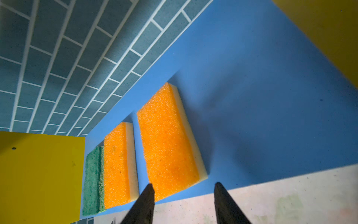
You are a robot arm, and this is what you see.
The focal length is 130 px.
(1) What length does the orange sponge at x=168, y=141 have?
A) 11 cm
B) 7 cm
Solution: A
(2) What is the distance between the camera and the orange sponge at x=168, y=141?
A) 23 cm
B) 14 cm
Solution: B
